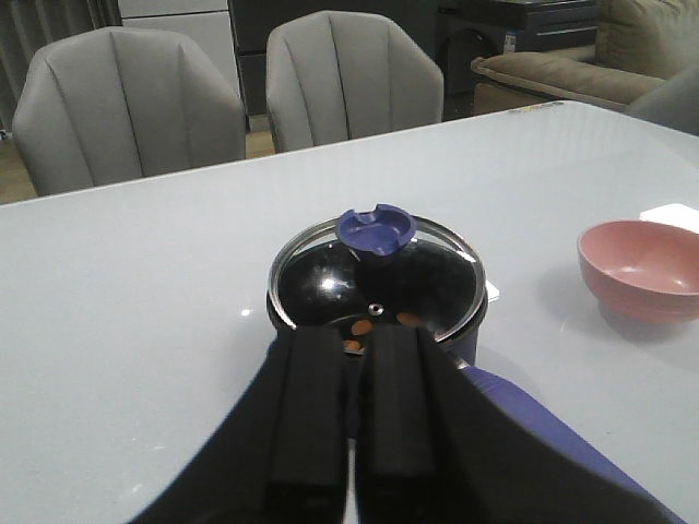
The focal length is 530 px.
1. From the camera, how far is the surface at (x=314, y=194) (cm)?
Approximately 78.4 cm.
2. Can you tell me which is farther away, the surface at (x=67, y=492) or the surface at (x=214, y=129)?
The surface at (x=214, y=129).
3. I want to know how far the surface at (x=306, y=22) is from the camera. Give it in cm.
Approximately 136.8 cm.
